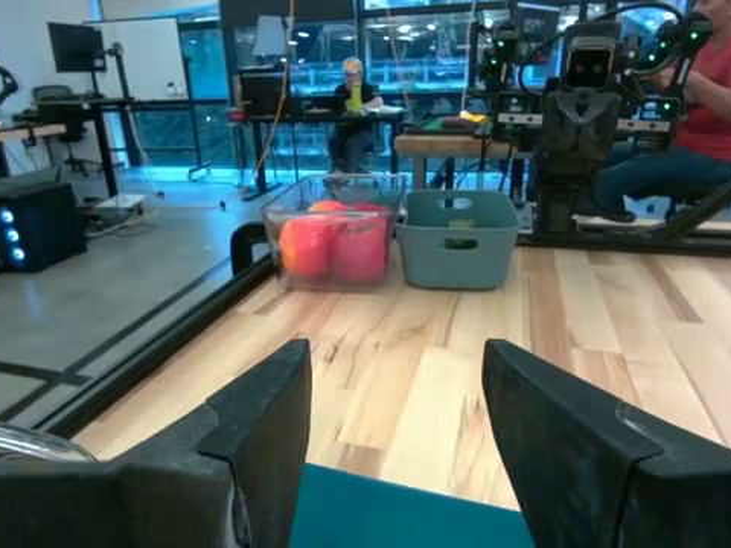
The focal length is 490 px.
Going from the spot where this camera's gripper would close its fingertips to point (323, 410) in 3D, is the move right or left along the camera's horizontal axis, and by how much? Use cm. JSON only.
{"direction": "left", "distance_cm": 4.0}

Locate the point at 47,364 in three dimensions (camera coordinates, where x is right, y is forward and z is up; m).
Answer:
(-1.355, 2.047, -0.386)

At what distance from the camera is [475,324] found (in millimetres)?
508

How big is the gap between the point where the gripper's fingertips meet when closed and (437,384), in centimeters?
31.3

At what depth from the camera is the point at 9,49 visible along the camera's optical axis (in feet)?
12.554

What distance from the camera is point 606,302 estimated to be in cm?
54.7

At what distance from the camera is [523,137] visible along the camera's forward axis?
0.572 metres

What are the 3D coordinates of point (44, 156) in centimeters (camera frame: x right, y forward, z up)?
(-242.1, 363.8, 89.1)

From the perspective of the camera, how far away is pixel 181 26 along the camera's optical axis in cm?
470.4

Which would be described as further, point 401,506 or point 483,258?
point 483,258

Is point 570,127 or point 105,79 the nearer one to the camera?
point 570,127

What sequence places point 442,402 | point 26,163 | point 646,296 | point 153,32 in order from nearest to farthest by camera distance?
point 442,402 < point 646,296 < point 26,163 < point 153,32

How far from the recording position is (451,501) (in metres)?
0.210

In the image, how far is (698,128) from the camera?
1.946 meters

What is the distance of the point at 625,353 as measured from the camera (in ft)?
1.468

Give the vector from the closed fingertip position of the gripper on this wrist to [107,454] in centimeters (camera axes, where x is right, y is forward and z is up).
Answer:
(-18.8, 22.8, -10.6)

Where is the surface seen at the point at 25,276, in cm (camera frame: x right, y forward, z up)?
(-215.9, 304.4, -1.5)

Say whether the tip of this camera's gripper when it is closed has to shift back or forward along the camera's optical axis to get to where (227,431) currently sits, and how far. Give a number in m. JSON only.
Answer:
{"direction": "back", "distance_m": 0.044}

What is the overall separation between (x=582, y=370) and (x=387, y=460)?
0.200 m

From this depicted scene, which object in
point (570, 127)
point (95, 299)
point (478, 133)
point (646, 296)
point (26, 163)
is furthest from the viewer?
point (26, 163)

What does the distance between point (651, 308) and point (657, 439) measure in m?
0.540

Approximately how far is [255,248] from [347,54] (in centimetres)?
412.5

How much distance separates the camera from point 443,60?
4.203 m

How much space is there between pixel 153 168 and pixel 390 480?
564.4 centimetres

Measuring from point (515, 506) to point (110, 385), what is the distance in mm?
317

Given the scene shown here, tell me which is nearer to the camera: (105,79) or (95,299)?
(95,299)

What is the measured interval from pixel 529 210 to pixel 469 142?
122.7cm
